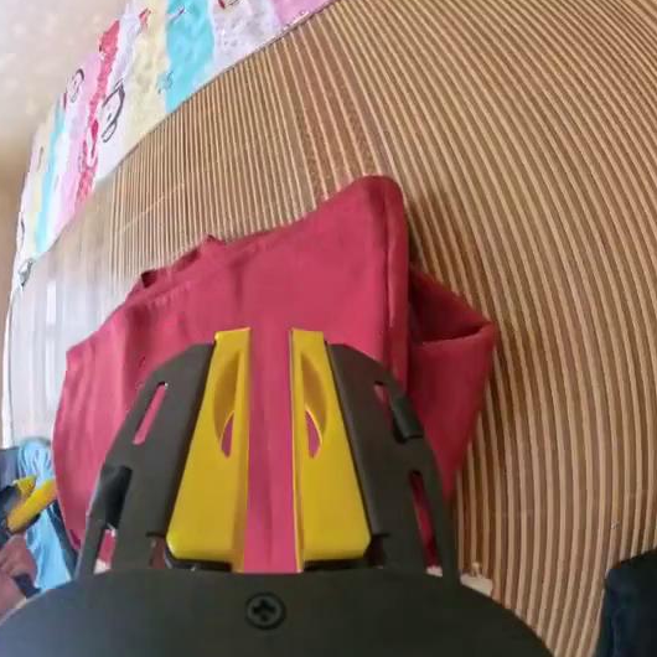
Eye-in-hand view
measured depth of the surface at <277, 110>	30.3 centimeters
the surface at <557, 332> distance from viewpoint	17.2 centimeters
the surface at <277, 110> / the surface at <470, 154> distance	19.8 centimeters
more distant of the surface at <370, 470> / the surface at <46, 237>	The surface at <46, 237>
